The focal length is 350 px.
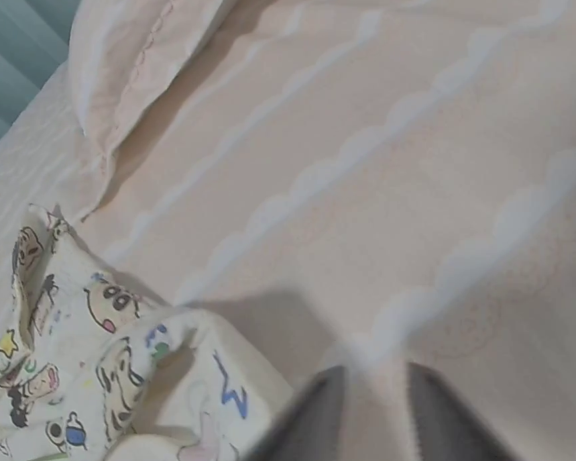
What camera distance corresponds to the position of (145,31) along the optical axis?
0.252 m

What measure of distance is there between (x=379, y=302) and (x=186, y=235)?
125 millimetres

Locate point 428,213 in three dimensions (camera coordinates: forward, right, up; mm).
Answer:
(130, 55, 6)

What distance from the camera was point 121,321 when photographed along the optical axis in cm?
18.6

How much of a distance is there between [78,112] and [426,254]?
1.019ft

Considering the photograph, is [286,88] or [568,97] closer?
[568,97]

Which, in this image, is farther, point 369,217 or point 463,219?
point 369,217

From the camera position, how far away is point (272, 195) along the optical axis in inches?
7.10

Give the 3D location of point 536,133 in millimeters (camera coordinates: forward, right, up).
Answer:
(113, 99, 38)

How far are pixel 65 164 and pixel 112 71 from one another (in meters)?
0.158

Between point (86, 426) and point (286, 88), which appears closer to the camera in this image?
point (86, 426)

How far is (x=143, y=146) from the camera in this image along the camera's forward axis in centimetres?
28.4

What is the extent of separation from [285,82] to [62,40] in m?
1.343

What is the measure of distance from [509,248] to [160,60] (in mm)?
282

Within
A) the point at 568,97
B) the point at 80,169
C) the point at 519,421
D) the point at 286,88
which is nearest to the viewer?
the point at 519,421

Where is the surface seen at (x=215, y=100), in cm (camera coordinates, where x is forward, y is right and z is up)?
(25.5, -5.7, 9.6)

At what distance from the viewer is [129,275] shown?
0.725 ft

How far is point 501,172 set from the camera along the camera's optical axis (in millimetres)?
117

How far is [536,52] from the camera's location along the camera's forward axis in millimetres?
123

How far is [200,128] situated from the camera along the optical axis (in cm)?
24.9

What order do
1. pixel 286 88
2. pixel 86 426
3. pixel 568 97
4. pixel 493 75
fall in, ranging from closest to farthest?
pixel 568 97, pixel 493 75, pixel 86 426, pixel 286 88

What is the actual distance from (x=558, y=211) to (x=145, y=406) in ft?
0.656

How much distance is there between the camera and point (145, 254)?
8.68 inches
